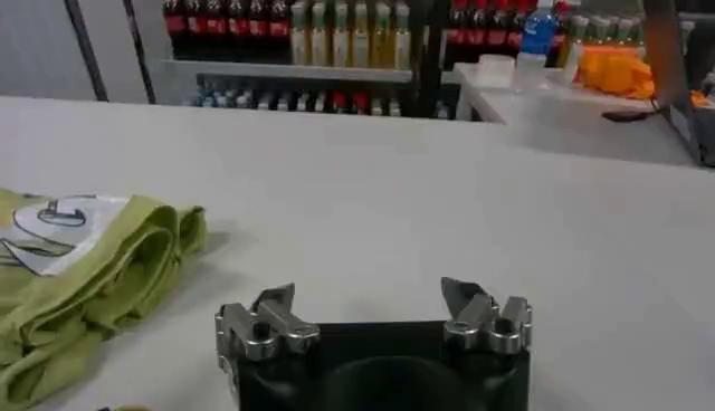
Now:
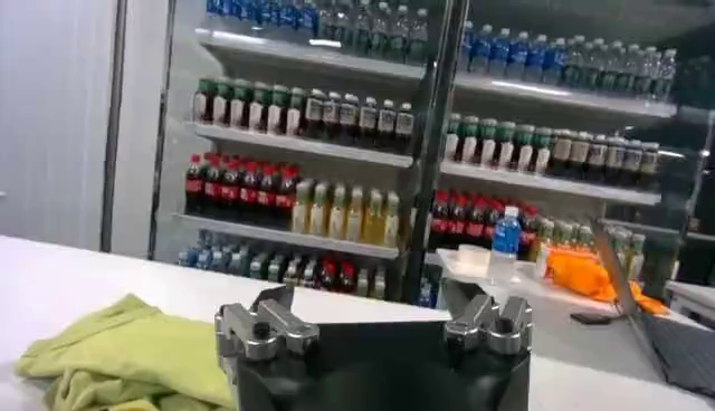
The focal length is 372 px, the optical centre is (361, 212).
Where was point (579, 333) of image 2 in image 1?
[610, 129]
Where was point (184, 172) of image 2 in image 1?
[161, 8]
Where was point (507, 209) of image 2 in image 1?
[540, 1]
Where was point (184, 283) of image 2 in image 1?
[194, 121]
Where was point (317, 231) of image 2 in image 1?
[322, 61]
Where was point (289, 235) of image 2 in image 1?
[292, 68]
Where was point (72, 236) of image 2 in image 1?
[68, 102]
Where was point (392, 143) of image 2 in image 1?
out of view
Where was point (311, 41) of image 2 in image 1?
out of view
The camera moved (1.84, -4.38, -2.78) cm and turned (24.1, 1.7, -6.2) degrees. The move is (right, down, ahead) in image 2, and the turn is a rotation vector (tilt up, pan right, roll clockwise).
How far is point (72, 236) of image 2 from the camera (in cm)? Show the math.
In image 1: (68, 102)
Lens distortion: small
With the camera's turn undone = (68, 102) rotated by (-24.1, -1.7, 6.2) degrees = (70, 230)
Disparity in y = 230 - 236 = -6 px, too small to triangulate
Estimated depth ≈ 204.5 cm
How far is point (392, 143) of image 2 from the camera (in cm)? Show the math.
In image 1: out of view, so can't triangulate
Estimated depth ≈ 145.7 cm
